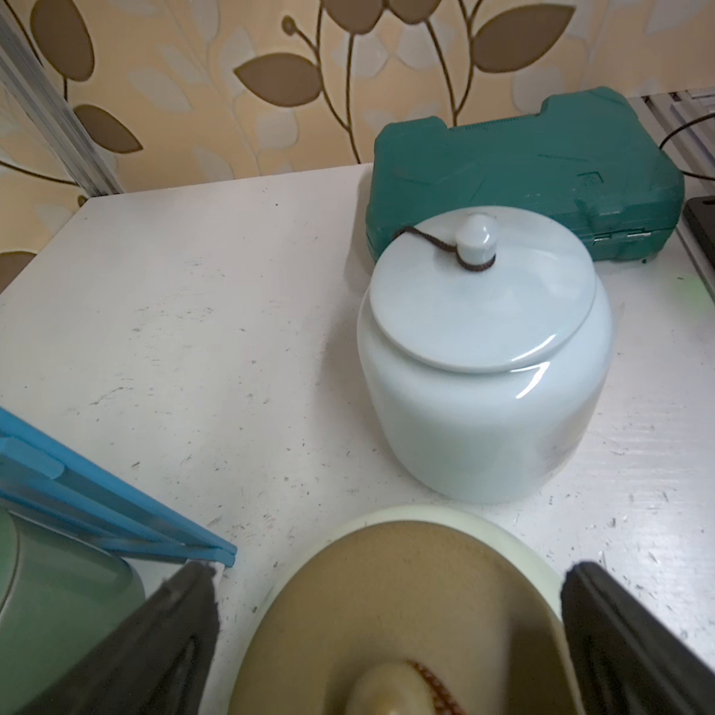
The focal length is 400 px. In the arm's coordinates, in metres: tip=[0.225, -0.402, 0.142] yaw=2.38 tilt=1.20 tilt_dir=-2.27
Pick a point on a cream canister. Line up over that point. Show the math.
Cream canister: pixel (397, 625)
Where the gripper would land: (405, 601)
Gap right in the picture ≈ -0.002 m
Gap up in the picture ≈ -0.006 m
Picture right, in the arm's axes = (cos(yaw), sin(yaw)) = (cos(2.38), sin(2.38)) = (-0.724, 0.690)
Picture up, in the arm's axes = (-sin(yaw), cos(yaw)) = (-0.690, -0.724)
Move = gap right · picture right + gap up · picture up = -0.002 · (-0.724, 0.690) + (-0.006) · (-0.690, -0.724) = (0.006, 0.003) m
New position = tip + move = (0.225, -0.402) + (0.006, 0.003) = (0.231, -0.399) m
Distance to move = √(0.006² + 0.003²) = 0.007 m
Lined up before the move (within 0.02 m)? 0.007 < 0.02, so yes
